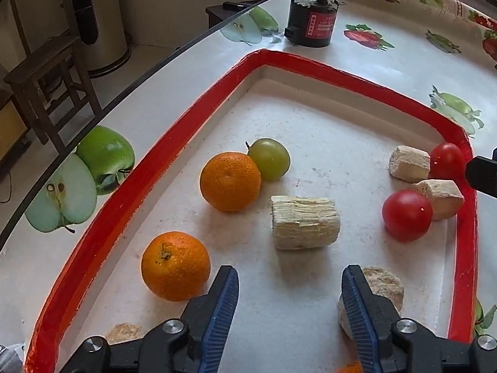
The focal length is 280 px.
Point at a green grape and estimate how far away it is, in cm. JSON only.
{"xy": [269, 154], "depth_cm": 17.3}
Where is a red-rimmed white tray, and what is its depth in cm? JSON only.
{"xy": [274, 90], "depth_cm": 24.3}
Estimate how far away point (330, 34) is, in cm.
30.4
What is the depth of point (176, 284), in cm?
12.0
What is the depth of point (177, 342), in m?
0.07
